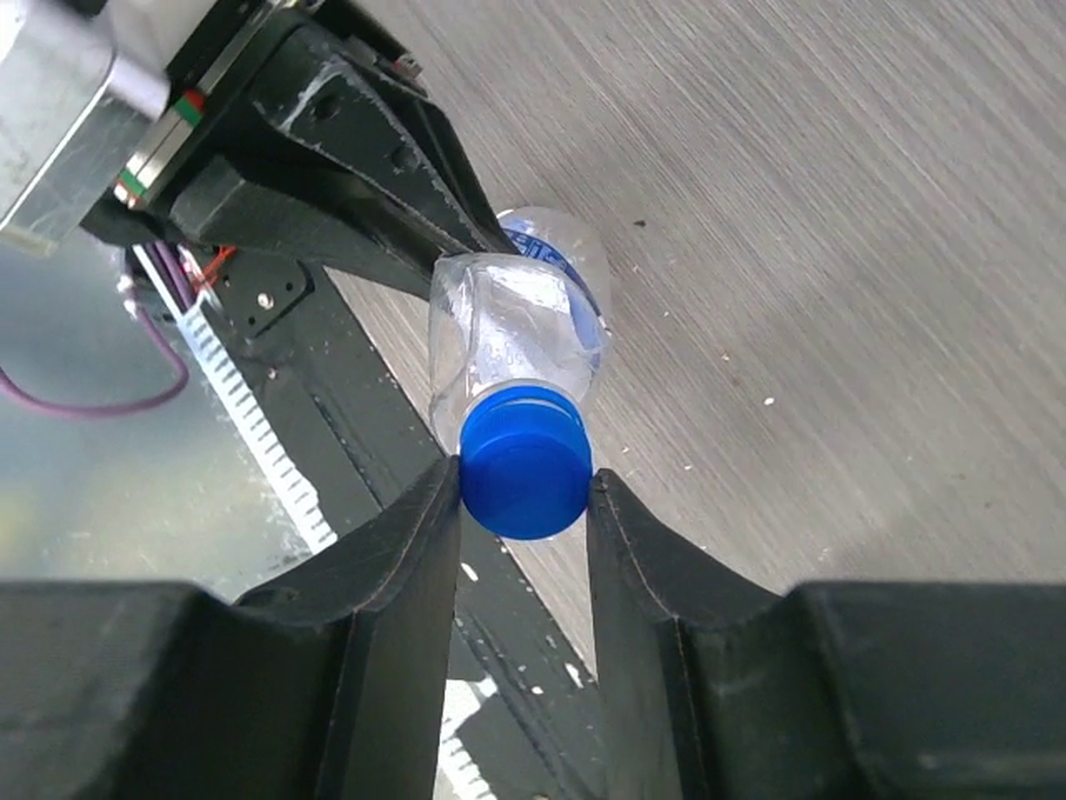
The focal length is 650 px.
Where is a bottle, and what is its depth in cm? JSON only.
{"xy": [520, 337], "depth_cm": 17.7}
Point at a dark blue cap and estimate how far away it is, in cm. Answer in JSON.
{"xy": [523, 440], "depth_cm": 13.5}
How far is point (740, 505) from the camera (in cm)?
39.1
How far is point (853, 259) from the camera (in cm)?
37.1
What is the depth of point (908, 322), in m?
0.363
